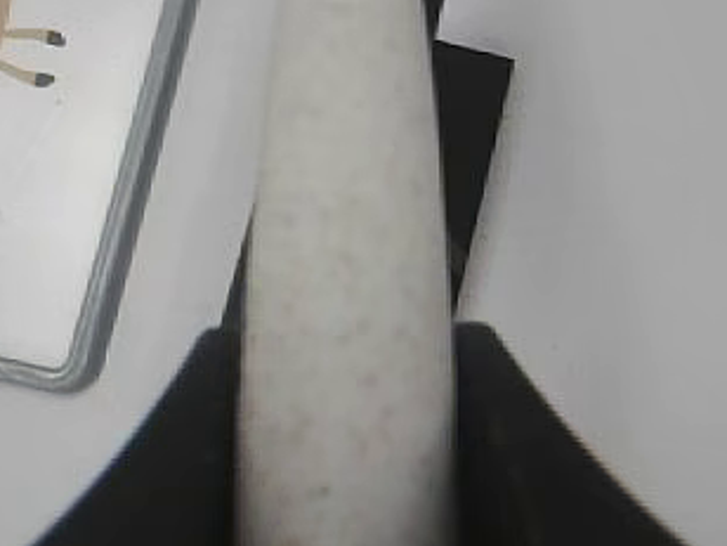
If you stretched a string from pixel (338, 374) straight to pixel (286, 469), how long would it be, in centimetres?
Best guess: 0.8 centimetres.
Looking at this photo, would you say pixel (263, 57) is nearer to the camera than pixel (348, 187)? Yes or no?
no
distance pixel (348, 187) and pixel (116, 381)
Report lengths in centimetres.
It's about 31.6 centimetres.
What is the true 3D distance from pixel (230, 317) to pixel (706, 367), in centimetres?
Estimated: 16.4 centimetres.
